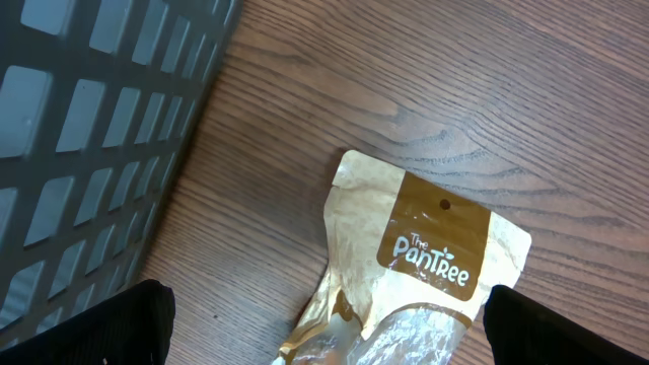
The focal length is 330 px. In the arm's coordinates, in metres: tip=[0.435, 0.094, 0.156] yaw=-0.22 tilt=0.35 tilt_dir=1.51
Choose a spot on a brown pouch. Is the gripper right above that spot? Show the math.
Brown pouch: pixel (426, 252)
Spot straight below the gripper: (334, 212)
Gap right in the image ≈ 0.059 m
Gap up in the image ≈ -0.023 m
Image right, in the arm's axes = (cos(yaw), sin(yaw)) = (cos(-0.22), sin(-0.22)) = (0.976, -0.218)
Image up, in the arm's axes = (-sin(yaw), cos(yaw)) = (0.218, 0.976)
Move = gap right × image right + gap up × image up = 0.059 × (0.976, -0.218) + (-0.023) × (0.218, 0.976) = (0.053, -0.035) m
Goal = tip + move = (0.435, 0.094) + (0.053, -0.035) = (0.488, 0.059) m
Distance to move = √(0.053² + (-0.035)²) = 0.064 m
Lined up (within 0.02 m)? 0.064 ≥ 0.02, so no
